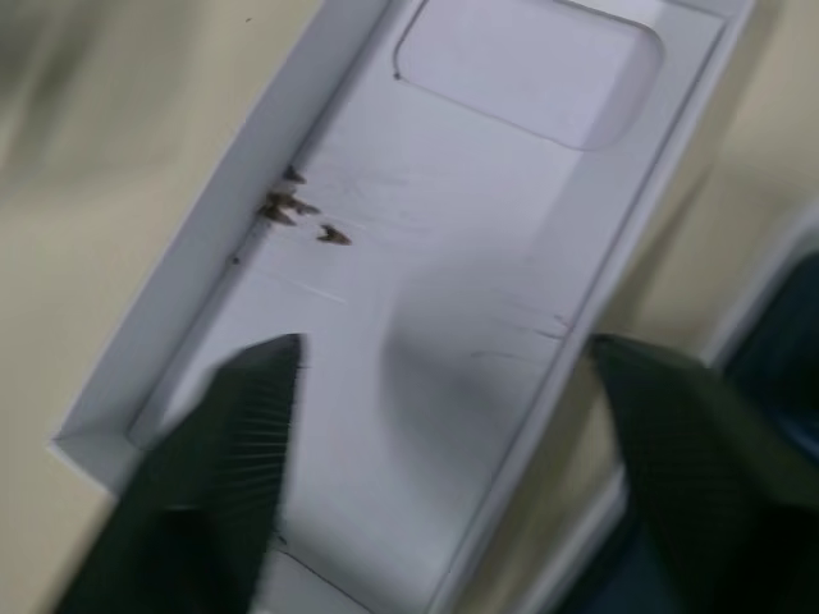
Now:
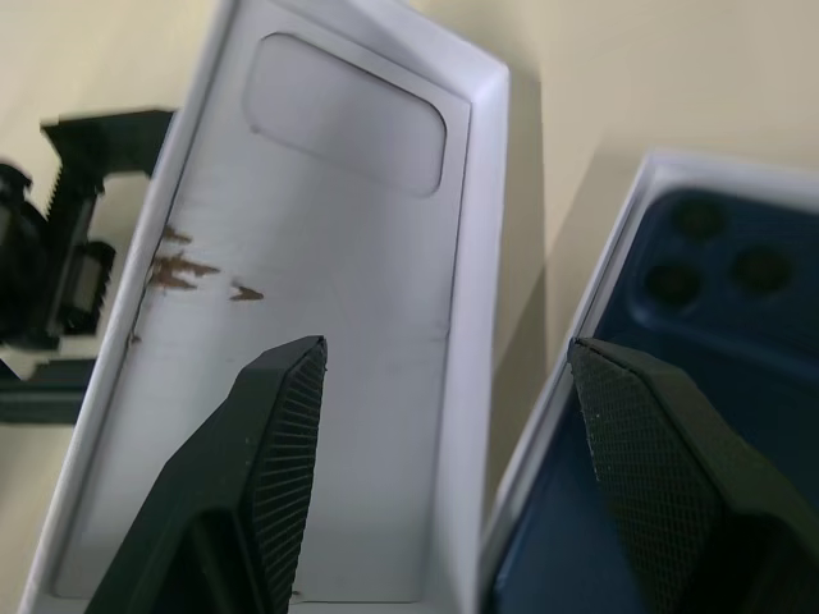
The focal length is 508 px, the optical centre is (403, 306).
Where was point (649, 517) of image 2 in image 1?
on the gripper
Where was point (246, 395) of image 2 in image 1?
on the gripper
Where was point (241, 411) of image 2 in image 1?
on the gripper
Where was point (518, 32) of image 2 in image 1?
out of view
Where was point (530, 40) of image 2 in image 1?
out of view
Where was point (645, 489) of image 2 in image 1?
on the gripper
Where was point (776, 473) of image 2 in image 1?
on the gripper
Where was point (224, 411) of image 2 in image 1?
on the gripper
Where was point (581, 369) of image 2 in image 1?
on the gripper
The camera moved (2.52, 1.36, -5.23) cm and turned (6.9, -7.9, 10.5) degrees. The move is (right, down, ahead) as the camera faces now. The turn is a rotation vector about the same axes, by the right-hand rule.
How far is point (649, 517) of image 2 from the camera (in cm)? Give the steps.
Same point in image 1: it moves with the camera, so can't triangulate
Depth ≈ 7.1 cm
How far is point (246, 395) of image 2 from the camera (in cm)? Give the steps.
Same point in image 1: it moves with the camera, so can't triangulate
Depth ≈ 7.2 cm
